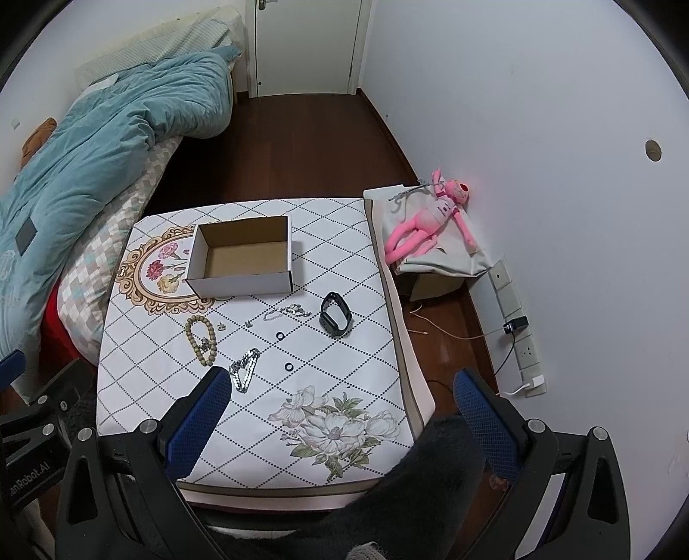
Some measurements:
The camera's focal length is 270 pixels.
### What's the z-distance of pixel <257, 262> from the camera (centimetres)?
48.3 cm

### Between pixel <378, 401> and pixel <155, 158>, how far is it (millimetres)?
945 mm

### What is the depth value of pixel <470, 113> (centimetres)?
70.2 cm

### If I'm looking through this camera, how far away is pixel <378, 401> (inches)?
15.4 in

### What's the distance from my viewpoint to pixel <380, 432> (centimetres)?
36.9 cm

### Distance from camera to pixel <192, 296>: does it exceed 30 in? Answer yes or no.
No

